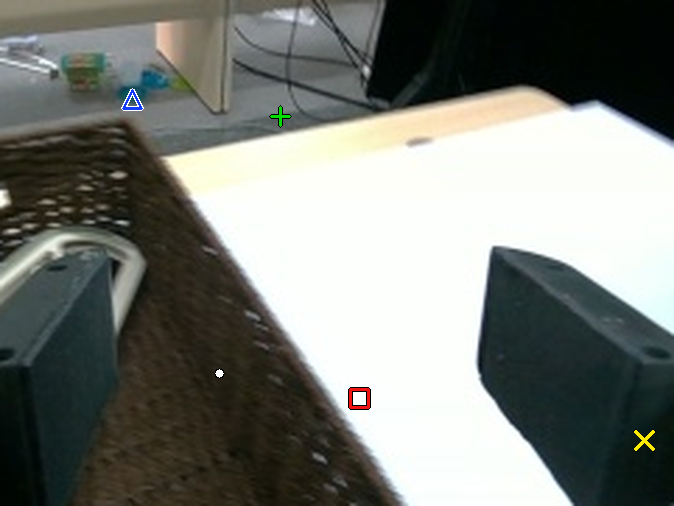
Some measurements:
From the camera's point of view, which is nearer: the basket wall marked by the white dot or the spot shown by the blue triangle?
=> basket wall marked by the white dot
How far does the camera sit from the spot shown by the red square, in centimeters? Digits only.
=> 39.1
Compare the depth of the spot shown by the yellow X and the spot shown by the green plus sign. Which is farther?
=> spot shown by the green plus sign
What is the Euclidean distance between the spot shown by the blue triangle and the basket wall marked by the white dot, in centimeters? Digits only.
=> 179.3
